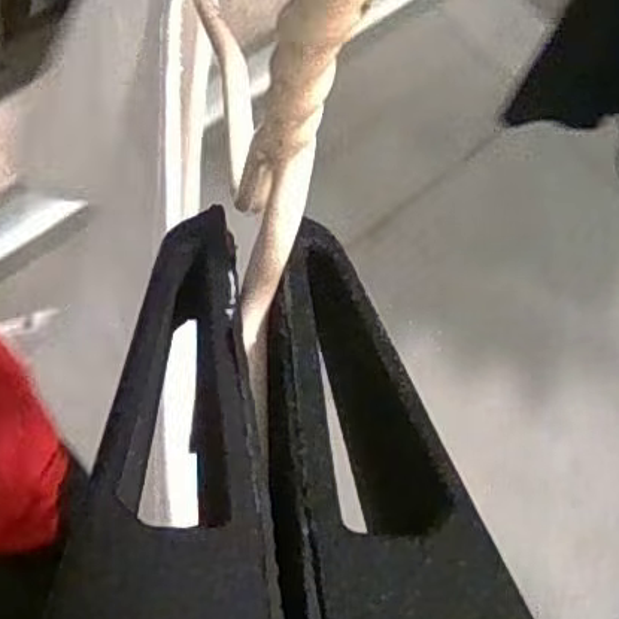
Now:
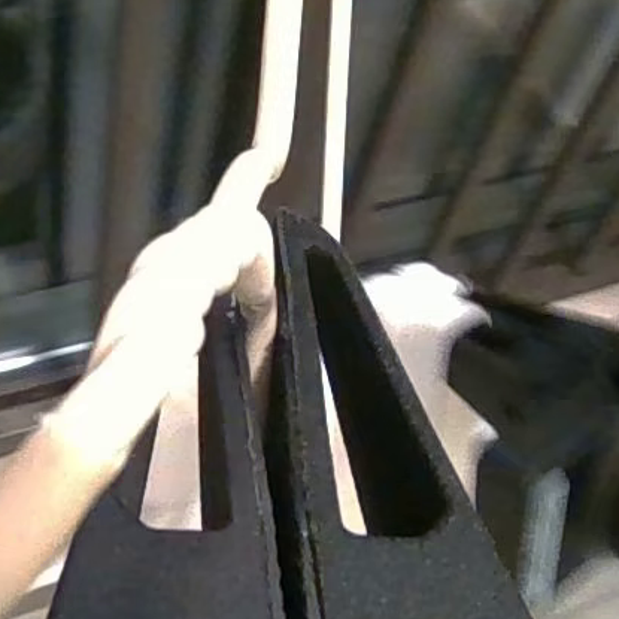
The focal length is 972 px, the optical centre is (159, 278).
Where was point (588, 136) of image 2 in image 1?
out of view
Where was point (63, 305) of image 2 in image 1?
out of view
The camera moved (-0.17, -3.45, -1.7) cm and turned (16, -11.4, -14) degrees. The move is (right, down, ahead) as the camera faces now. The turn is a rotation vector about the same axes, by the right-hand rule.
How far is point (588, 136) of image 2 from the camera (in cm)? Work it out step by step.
Match in image 1: out of view, so can't triangulate
Estimated depth ≈ 101.5 cm
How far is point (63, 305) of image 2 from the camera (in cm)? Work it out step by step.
Match in image 1: out of view, so can't triangulate
Estimated depth ≈ 96.5 cm
